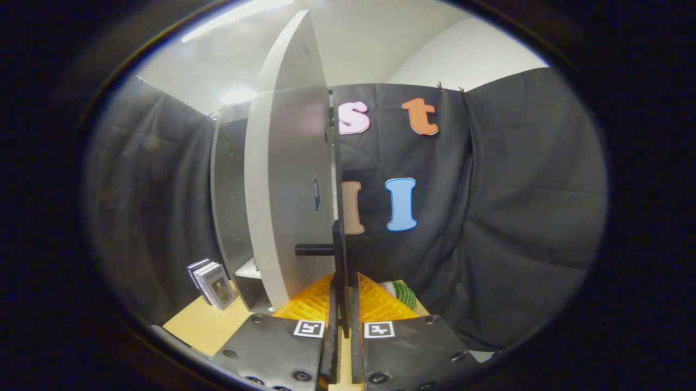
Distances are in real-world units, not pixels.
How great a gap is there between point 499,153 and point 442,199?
44.5 cm

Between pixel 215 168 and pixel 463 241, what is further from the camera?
pixel 463 241

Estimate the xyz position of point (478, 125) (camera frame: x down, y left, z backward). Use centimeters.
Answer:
(-51.0, -71.8, -73.9)

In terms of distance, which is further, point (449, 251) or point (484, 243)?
point (449, 251)

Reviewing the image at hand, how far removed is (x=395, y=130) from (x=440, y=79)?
616 millimetres

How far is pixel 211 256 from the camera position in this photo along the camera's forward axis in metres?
0.857

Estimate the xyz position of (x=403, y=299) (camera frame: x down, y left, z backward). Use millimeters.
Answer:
(456, -208, -608)

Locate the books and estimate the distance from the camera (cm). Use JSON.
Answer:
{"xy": [213, 282], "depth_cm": 53.8}

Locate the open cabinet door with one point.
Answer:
(289, 179)

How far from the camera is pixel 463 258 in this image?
0.905 metres

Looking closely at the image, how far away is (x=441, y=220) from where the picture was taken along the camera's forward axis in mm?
890

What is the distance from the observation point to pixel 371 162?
875mm

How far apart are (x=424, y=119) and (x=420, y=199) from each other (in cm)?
51.7

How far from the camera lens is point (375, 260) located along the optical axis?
3.082 ft

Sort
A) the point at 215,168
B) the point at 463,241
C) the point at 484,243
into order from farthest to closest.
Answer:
1. the point at 463,241
2. the point at 484,243
3. the point at 215,168

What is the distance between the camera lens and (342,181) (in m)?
0.897

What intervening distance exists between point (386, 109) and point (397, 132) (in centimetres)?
17.1

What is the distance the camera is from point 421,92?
81.1cm

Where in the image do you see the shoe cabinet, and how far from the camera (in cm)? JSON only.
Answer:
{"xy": [231, 206], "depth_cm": 50.4}

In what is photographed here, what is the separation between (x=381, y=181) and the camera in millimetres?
890
